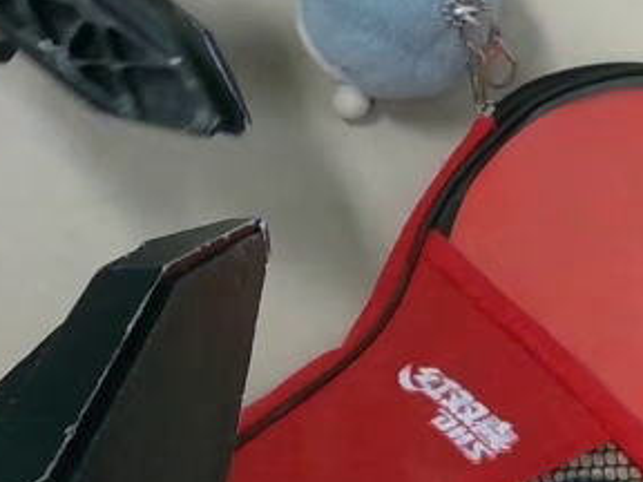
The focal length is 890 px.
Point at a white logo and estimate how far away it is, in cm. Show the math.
Position in the image: (478, 434)
Edge pixels: (408, 366), (501, 453)
Size in the image = sqrt((501 - 408)**2 + (453 - 366)**2) = 127 px
True size ~ 3.5 cm
Distance from the camera = focal length * true size / size in the image = 890 * 3.5 / 127 = 24.5 cm
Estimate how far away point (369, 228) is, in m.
0.292
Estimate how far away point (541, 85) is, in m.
0.328
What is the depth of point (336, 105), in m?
0.315
